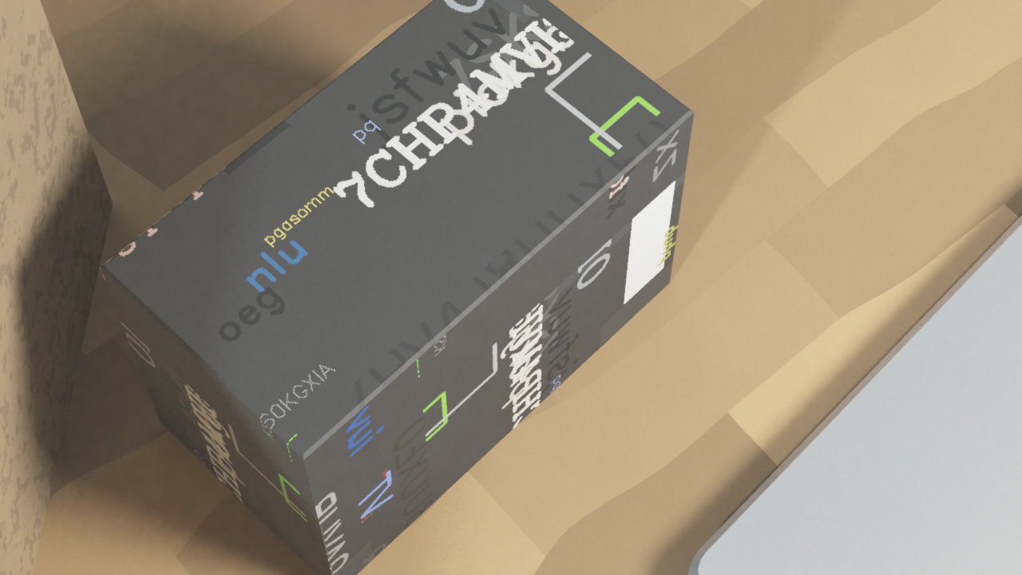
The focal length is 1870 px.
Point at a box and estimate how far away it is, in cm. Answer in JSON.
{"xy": [406, 268], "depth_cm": 40.2}
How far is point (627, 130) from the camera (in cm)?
41.9
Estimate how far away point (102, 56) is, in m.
0.53
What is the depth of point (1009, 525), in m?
0.45
